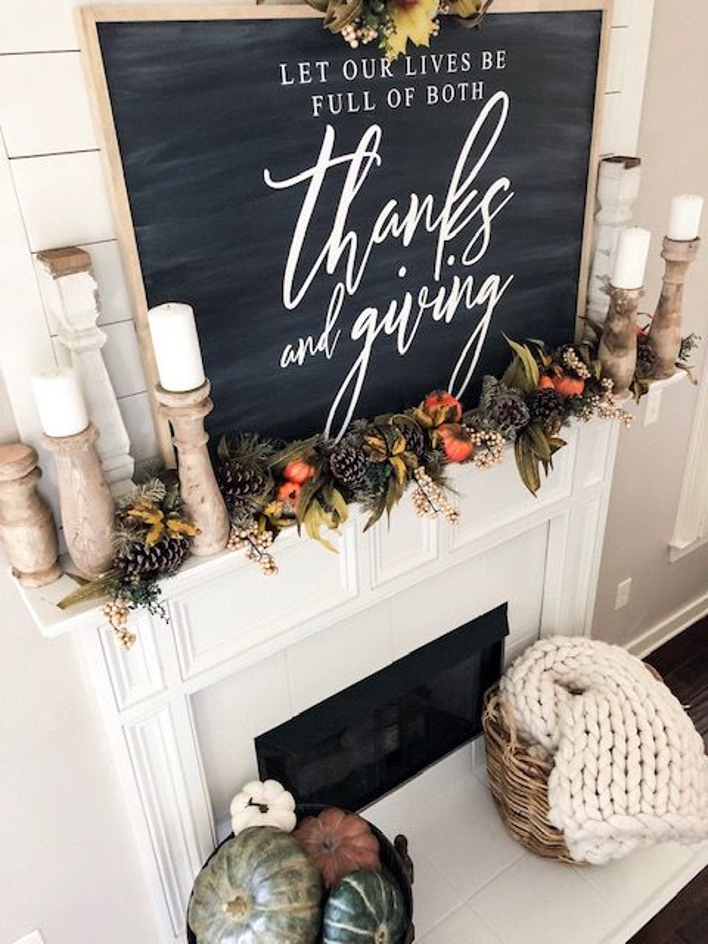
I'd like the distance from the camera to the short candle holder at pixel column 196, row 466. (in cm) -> ~178.3 centimetres.
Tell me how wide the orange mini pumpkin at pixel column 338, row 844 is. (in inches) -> ~6.2 inches.
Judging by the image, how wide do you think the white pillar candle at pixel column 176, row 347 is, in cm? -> ~6.1 centimetres.
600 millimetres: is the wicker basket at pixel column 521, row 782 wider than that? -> Nope.
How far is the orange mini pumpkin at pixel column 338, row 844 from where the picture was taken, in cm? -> ~211.0 centimetres.
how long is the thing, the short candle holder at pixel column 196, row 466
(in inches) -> ~9.6 inches.
